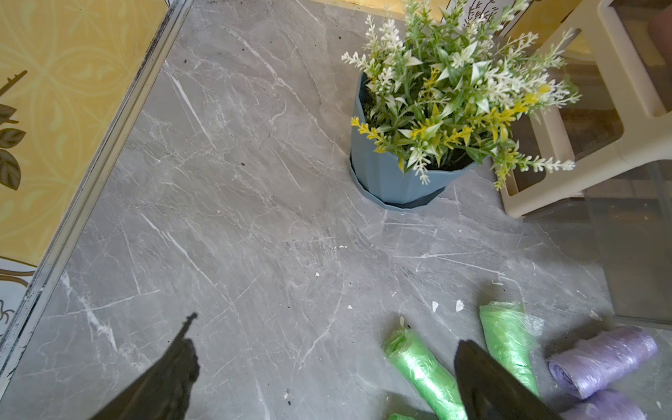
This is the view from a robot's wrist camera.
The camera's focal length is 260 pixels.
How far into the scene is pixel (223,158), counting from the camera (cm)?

33.5 cm

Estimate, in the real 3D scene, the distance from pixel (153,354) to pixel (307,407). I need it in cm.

16.5 cm

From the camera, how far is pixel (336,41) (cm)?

41.9 cm

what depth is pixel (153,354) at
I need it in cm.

26.3 cm

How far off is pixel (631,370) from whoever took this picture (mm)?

287 mm

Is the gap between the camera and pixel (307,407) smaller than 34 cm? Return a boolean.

true

